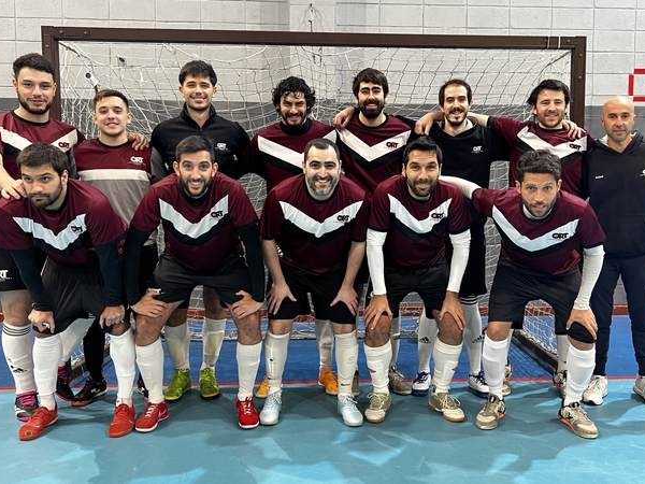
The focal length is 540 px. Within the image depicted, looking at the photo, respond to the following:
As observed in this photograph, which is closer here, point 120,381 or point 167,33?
point 120,381

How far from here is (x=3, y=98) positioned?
5742mm

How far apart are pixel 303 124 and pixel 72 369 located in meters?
2.38

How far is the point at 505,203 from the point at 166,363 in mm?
2914

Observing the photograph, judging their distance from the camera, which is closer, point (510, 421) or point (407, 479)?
point (407, 479)

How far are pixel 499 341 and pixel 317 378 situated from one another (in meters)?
1.44

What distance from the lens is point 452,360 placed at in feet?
10.6

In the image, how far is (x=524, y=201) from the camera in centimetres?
299

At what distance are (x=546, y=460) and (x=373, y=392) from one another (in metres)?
1.09

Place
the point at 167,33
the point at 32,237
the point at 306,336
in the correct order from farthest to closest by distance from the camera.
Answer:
the point at 306,336 → the point at 167,33 → the point at 32,237

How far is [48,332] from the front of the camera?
3166 millimetres

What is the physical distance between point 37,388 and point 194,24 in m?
4.00

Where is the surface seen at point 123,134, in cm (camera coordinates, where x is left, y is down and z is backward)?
(125, -67, -346)

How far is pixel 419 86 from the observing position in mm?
5657

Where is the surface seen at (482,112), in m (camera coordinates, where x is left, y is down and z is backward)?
(-1.68, -1.36, -5.60)

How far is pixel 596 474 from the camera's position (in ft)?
8.25

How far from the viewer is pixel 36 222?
295cm

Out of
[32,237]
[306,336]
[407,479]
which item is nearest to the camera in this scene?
[407,479]

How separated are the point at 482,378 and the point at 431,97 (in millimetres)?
3226

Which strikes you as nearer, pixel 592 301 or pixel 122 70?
pixel 592 301

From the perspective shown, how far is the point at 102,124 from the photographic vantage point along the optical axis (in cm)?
335

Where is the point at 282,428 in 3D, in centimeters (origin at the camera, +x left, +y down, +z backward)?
(23, 106, -309)

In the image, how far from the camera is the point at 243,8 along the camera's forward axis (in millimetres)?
5715
